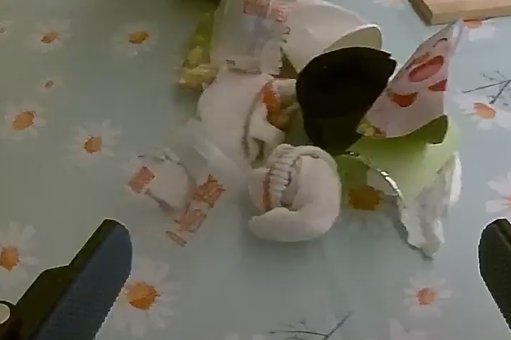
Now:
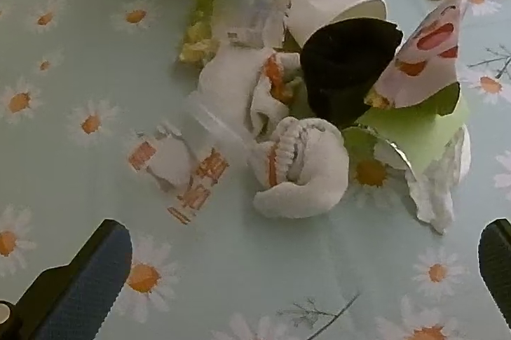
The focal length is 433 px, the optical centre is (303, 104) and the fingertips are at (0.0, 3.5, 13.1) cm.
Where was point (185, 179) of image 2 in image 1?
[183, 202]
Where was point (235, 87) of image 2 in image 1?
[233, 113]
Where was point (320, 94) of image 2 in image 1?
[314, 122]
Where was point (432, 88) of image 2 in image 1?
[422, 120]
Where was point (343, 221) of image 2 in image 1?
[336, 245]
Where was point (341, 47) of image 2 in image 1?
[334, 78]
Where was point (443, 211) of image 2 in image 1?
[433, 236]
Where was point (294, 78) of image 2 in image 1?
[290, 104]
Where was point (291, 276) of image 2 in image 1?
[284, 297]
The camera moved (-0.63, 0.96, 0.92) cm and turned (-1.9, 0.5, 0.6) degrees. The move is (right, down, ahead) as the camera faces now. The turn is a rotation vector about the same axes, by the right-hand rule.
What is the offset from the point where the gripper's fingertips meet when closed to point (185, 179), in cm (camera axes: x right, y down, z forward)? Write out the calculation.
In image 1: (183, 202)
Lens distortion: small
Corrected for the turn = (183, 202) rotated by (1.9, -0.5, -0.6) degrees = (181, 188)
Disparity in y = 188 − 179 = 9 px, too small to triangulate
Estimated depth ≈ 29.5 cm
Right of the camera ≈ -8.3 cm
Down from the camera ≈ 5.3 cm
Offset = (right, down, depth) − fingertips = (-8.3, 5.3, 29.5) − (0.0, 3.5, 13.1) = (-8.3, 1.8, 16.4) cm
Between the fingers? no
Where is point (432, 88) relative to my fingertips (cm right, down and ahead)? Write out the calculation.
In image 1: (422, 120)
Lens distortion: too large to triangulate
Estimated depth ≈ 24.3 cm
Right of the camera ≈ 7.5 cm
Down from the camera ≈ -0.9 cm
Offset = (right, down, depth) − fingertips = (7.5, -0.9, 24.3) − (0.0, 3.5, 13.1) = (7.5, -4.4, 11.2) cm
Between the fingers? no
